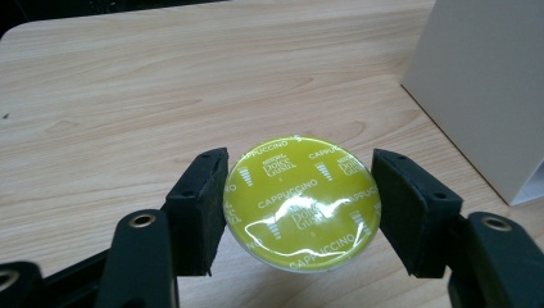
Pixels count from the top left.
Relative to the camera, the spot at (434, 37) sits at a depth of 19.8 centimetres.
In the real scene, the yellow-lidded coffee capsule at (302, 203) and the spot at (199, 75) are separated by 19.5 centimetres, point to point.
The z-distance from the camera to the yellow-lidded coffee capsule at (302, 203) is 8.7 centimetres.
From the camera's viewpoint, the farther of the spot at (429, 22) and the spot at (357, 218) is the spot at (429, 22).
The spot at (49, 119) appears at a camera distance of 20.9 centimetres.
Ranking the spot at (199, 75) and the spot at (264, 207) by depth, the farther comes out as the spot at (199, 75).
